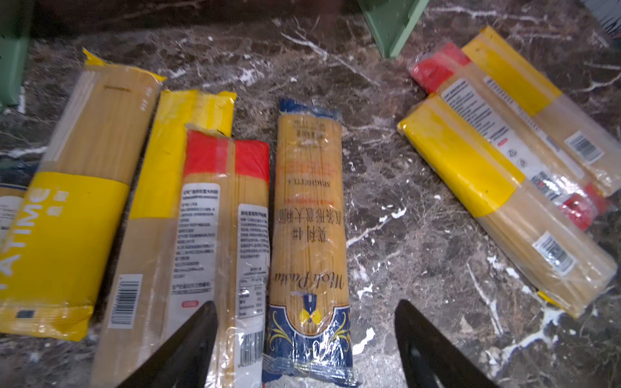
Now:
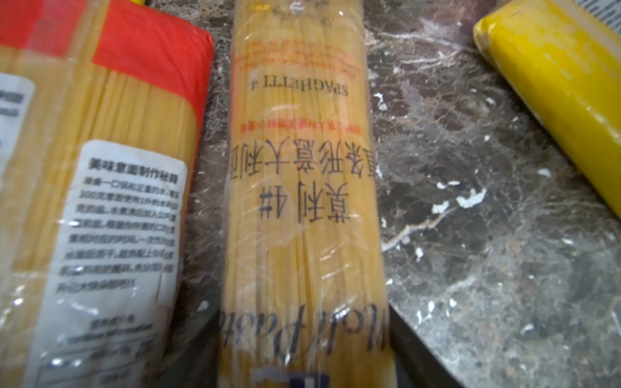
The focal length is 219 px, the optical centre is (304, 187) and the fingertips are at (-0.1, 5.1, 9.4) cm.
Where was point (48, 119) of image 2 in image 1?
[227, 198]
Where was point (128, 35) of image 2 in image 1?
[243, 158]
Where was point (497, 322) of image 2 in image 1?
[410, 270]
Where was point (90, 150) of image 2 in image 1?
[240, 208]
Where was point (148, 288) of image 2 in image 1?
[263, 258]
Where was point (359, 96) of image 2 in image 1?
[335, 186]
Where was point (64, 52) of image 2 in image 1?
[226, 171]
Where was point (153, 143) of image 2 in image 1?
[257, 201]
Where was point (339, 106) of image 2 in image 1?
[325, 192]
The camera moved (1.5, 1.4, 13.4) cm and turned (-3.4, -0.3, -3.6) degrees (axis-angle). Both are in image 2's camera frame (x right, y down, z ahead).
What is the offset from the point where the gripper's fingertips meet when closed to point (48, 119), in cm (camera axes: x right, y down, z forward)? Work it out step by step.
In image 1: (227, 198)
Lens distortion: small
Corrected for the turn = (227, 198) rotated by (3.4, 0.3, 3.6) degrees = (228, 180)
Disparity in x = 228 - 48 = 180 px
Pixels from centre = 228 - 304 = -76 px
Depth = (focal length × move right - pixels from centre × move ahead) / disparity = (219 × 1.5 - (-76) × 13.4) / 180 = (328.5 - (-1018.4)) / 180 = 1346.9 / 180 = 7.5 cm
Right of the camera = (x - centre x) × depth / focal length = (48 - 304) × 7.5 / 219 = -8.8 cm
Down from the camera = (y - centre y) × depth / focal length = (119 - 187) × 7.5 / 219 = -2.3 cm
Offset = (right, down, depth) - fingertips = (-8.8, -2.3, 7.5) - (-0.1, 5.1, 9.4) = (-8.7, -7.4, -1.9) cm
Between the fingers? no
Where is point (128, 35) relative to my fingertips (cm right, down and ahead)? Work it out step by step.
In image 1: (243, 158)
Lens distortion: small
Corrected for the turn = (243, 158) rotated by (3.4, 0.3, 3.6) degrees = (246, 141)
Disparity in x = 246 - 128 = 118 px
Pixels from centre = 246 - 304 = -58 px
Depth = (focal length × move right - pixels from centre × move ahead) / disparity = (219 × 1.5 - (-58) × 13.4) / 118 = (328.5 - (-777.2)) / 118 = 1105.7 / 118 = 9.4 cm
Right of the camera ≈ -7.6 cm
Down from the camera ≈ -6.2 cm
Offset = (right, down, depth) - fingertips = (-7.6, -6.2, 9.4) - (-0.1, 5.1, 9.4) = (-7.5, -11.3, 0.0) cm
Between the fingers? no
